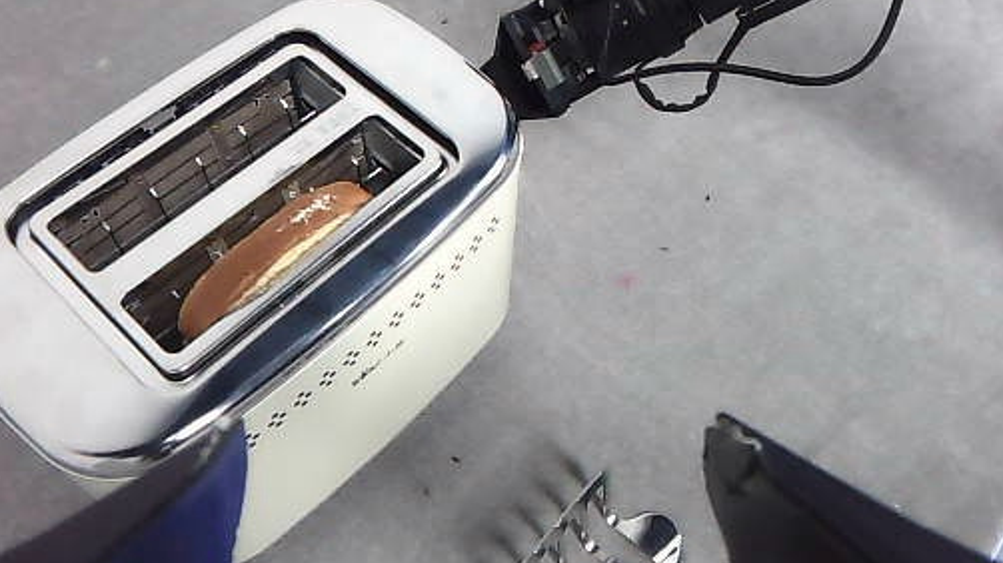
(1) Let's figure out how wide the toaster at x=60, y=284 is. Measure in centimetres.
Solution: 24.8 cm
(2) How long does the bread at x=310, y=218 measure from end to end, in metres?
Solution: 0.099 m
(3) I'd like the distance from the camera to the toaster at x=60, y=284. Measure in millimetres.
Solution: 372 mm
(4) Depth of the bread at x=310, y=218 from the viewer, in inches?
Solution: 15.4 in
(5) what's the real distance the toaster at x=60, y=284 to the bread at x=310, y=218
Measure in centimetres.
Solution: 10.4 cm
